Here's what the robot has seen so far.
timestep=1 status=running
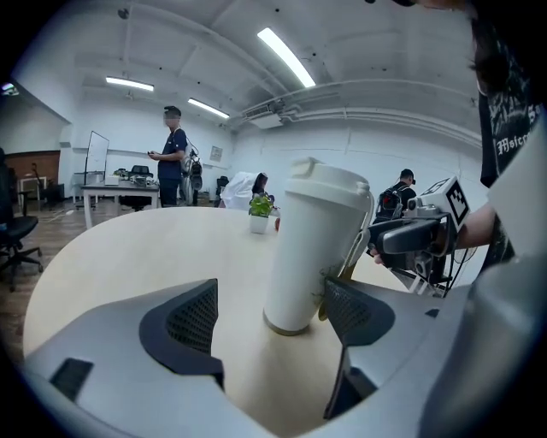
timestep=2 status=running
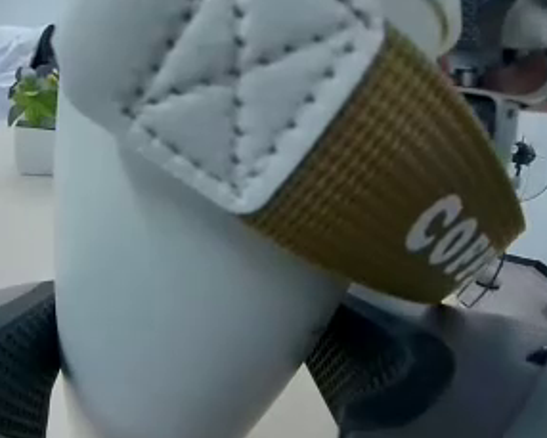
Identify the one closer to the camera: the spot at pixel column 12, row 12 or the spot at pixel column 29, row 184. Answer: The spot at pixel column 29, row 184
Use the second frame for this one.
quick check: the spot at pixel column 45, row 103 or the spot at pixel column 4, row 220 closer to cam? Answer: The spot at pixel column 4, row 220
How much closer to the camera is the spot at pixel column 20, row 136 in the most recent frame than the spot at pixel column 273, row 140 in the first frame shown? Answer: 342.7 cm
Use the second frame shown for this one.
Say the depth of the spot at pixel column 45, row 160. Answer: Roughly 30.5 cm
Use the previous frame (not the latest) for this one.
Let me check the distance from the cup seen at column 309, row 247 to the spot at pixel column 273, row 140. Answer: Roughly 434.4 cm
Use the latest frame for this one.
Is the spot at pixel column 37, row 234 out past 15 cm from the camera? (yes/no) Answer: Yes
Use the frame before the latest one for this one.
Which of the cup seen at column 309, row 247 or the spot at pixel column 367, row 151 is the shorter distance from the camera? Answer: The cup seen at column 309, row 247
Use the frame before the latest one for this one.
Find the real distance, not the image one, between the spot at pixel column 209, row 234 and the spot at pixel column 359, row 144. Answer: Roughly 330.4 cm
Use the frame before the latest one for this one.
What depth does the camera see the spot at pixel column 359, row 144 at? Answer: Roughly 232.3 cm
